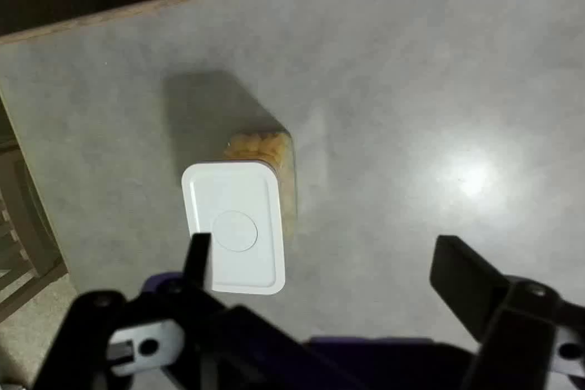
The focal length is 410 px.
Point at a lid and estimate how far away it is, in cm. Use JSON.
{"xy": [230, 188], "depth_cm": 43.0}
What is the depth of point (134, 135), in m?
0.615
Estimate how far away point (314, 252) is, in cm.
62.1
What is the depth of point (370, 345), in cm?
9.6
